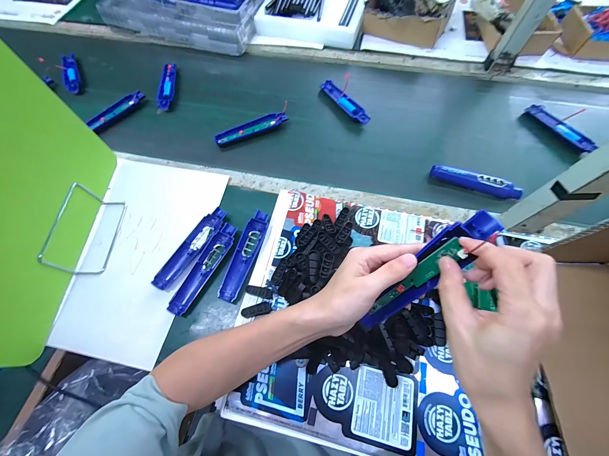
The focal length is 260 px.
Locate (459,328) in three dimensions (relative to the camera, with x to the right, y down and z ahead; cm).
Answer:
(13.1, 8.5, 21.7)

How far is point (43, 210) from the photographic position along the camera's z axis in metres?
0.417

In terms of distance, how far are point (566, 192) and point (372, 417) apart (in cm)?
41.4

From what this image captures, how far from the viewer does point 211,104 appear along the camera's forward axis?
2.170 feet

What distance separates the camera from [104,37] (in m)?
0.767

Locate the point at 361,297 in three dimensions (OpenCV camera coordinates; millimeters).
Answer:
(57, 69, 254)

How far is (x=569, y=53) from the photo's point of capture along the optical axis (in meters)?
0.674

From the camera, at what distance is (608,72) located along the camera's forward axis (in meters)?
0.666

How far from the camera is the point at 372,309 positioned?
0.316 metres

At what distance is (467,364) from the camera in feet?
0.689

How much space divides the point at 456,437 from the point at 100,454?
0.406 metres

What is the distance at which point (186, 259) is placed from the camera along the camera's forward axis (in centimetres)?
46.2

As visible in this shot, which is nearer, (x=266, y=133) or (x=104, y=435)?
(x=104, y=435)

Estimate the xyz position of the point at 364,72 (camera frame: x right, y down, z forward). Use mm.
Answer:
(158, -409, 675)

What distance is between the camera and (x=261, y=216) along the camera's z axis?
48.8 centimetres

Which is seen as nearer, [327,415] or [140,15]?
[327,415]

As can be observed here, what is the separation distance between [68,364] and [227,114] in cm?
83.1

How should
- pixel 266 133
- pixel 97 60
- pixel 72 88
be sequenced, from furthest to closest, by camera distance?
pixel 97 60 > pixel 72 88 > pixel 266 133

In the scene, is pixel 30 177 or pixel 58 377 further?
pixel 58 377

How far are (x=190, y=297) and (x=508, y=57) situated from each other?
2.888ft

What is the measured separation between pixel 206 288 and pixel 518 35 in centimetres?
85.4

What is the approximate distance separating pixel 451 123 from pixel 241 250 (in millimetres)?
583

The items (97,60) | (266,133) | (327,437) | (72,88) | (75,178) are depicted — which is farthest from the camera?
(97,60)
